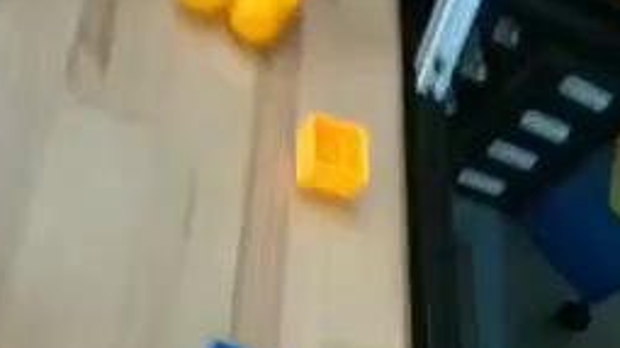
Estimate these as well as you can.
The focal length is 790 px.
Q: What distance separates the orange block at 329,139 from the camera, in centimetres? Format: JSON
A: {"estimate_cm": 40.5}
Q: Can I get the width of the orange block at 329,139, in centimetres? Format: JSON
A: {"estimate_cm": 3.5}
